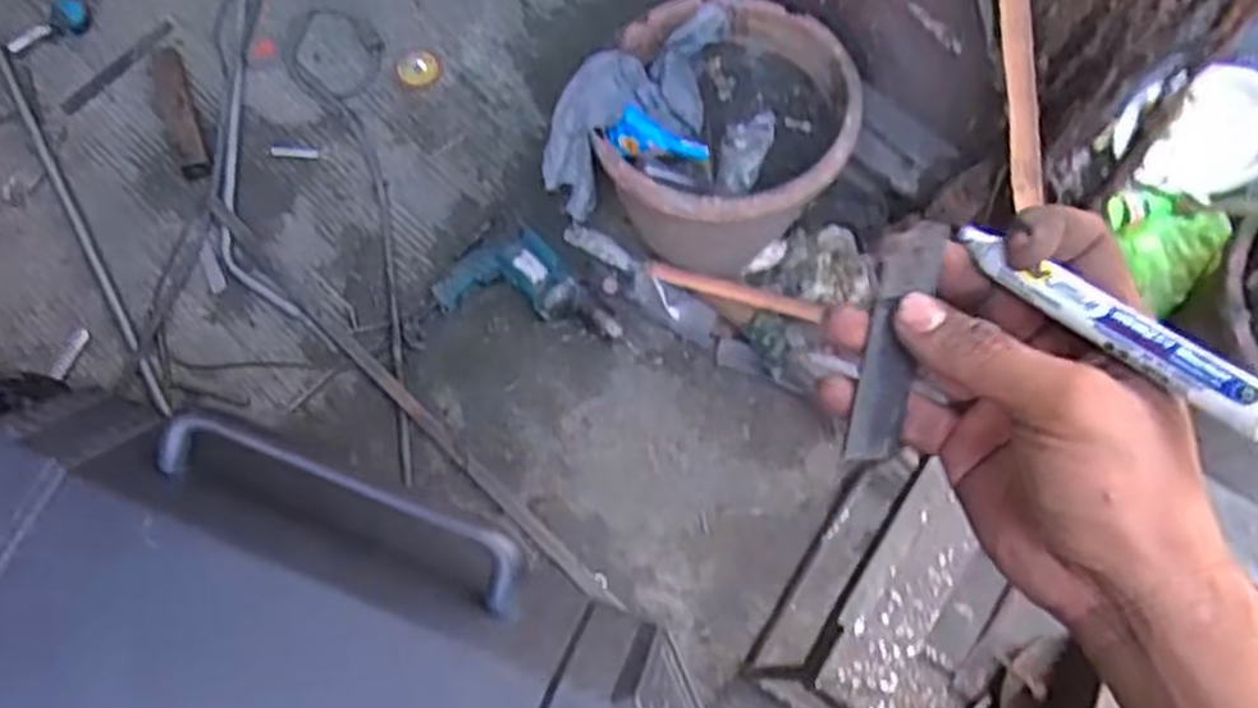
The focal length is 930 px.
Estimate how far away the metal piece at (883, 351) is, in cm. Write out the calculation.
Endpoints: (919, 221), (860, 461)
Real span ≈ 9.2 cm
Apparent span = √((919 − 860)² + (461 − 221)²) = 247 px
Distance = focal length × real span ÷ apparent span = 930 × 9.2 ÷ 247 = 34.6 cm
